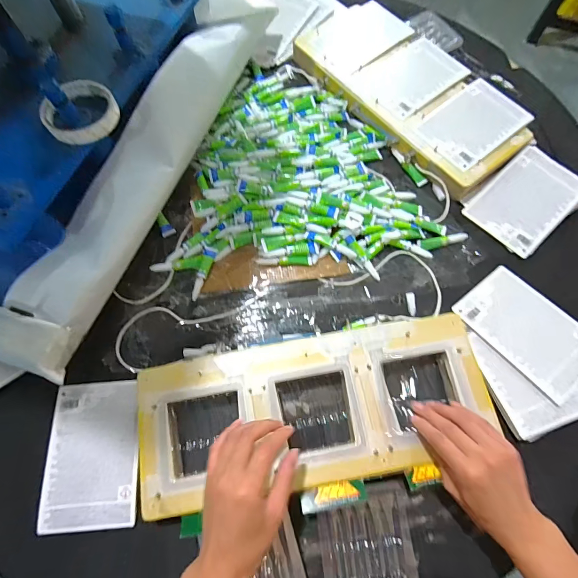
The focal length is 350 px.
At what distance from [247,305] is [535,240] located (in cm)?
44.6

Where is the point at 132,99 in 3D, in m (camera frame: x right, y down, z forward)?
(-0.214, -0.259, 0.474)

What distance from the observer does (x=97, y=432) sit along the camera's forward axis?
1.481 feet

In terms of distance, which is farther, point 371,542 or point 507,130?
point 507,130

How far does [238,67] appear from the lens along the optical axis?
1.978 feet

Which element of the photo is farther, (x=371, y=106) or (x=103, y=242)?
(x=371, y=106)

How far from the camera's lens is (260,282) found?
20.29 inches

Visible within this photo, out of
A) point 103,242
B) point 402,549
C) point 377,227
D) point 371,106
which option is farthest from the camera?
point 371,106

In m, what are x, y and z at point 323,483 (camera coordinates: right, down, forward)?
(0.039, 0.223, 0.397)

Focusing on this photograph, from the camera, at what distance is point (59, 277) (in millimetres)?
429

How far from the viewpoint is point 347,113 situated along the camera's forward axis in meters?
0.62

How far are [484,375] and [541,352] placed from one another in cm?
8.5

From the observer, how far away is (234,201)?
1.722ft

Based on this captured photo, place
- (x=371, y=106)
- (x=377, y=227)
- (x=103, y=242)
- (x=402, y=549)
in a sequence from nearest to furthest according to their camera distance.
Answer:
(x=402, y=549) → (x=103, y=242) → (x=377, y=227) → (x=371, y=106)

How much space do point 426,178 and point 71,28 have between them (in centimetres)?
57.9

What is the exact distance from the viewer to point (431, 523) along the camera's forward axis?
409mm

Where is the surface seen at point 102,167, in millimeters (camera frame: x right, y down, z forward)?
(-253, -165, 470)

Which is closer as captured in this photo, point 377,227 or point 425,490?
point 425,490

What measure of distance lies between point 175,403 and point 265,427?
14.6 cm

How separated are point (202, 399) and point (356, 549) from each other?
25.0 cm

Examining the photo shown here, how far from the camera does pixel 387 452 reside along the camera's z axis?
1.326 feet

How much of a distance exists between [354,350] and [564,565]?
27.3 cm

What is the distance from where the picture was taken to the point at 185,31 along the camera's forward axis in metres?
0.54
